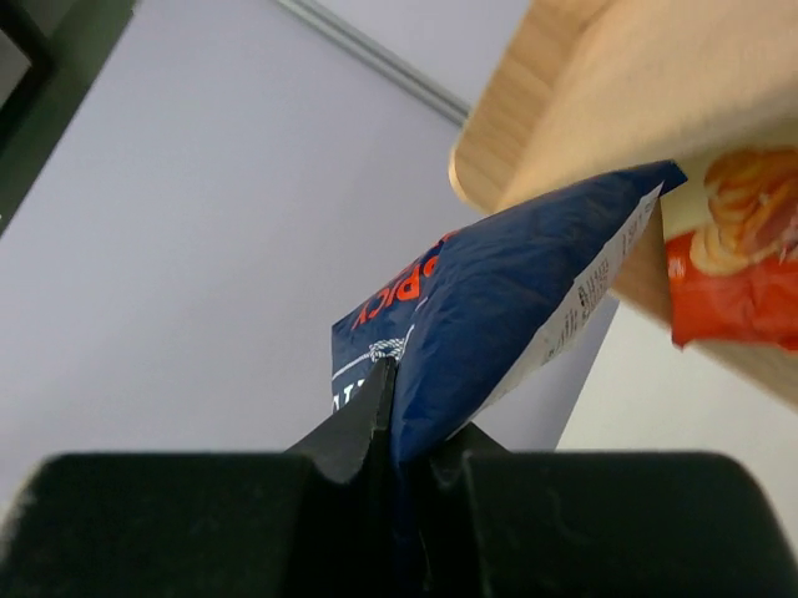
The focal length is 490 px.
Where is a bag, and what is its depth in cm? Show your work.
Location: (730, 223)
Edge pixels: (730, 147), (730, 339)
Size in the image = 339 − 147 = 192 px
True size ≈ 15.0 cm
Distance from the camera = focal length × true size / size in the image = 490 × 15.0 / 192 = 38.3 cm
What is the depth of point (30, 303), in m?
0.701
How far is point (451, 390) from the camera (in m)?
0.091
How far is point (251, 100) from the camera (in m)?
0.777
